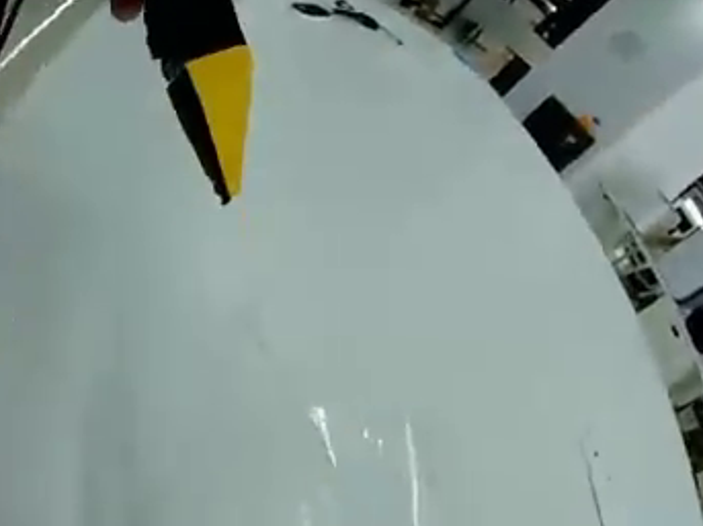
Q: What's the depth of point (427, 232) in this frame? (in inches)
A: About 18.0 inches from the camera.
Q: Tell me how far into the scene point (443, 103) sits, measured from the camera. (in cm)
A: Looks like 87.8 centimetres.
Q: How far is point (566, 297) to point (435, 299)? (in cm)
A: Roughly 36.7 centimetres in a straight line.
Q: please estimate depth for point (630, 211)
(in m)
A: Somewhere near 2.201 metres.
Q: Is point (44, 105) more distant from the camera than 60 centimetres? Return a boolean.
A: false
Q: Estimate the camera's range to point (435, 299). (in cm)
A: Depth: 38.9 centimetres.
